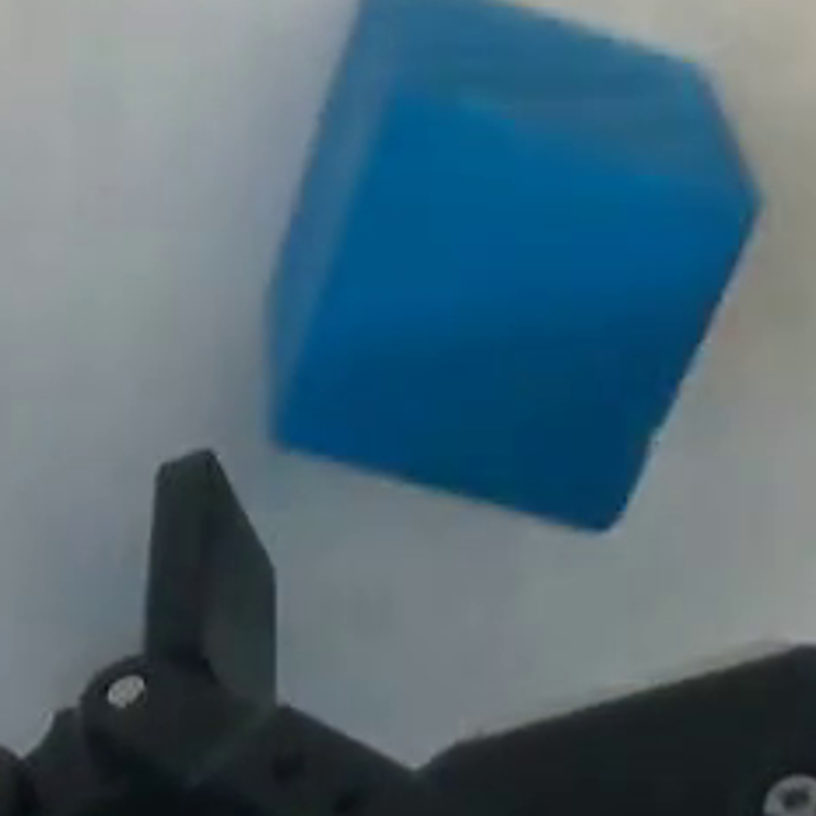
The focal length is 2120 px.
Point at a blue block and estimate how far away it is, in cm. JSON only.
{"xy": [527, 204], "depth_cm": 25.5}
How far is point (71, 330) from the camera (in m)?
0.321
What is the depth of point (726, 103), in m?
0.302
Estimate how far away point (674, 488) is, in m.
0.337
